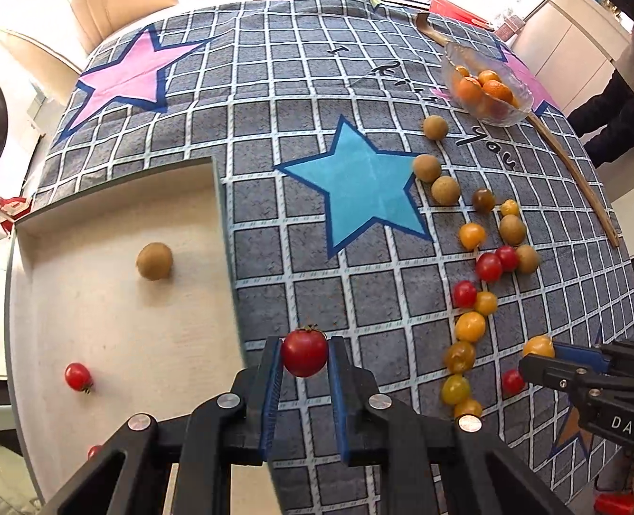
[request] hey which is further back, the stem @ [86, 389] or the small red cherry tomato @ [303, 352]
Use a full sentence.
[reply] Ranking the stem @ [86, 389] and the small red cherry tomato @ [303, 352] by depth, the farther comes out as the stem.
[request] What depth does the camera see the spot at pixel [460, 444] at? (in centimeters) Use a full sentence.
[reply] The spot at pixel [460, 444] has a depth from the camera of 5.8 cm.
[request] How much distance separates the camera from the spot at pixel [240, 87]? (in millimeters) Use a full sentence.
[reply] From the viewpoint of this photo, the spot at pixel [240, 87] is 262 mm away.
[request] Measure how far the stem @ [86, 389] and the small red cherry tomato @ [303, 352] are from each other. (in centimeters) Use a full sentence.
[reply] The vector from the stem @ [86, 389] to the small red cherry tomato @ [303, 352] has a length of 17.7 cm.
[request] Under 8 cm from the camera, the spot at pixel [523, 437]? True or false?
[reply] False
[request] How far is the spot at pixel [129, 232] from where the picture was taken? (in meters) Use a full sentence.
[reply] The distance from the camera to the spot at pixel [129, 232] is 0.201 m.
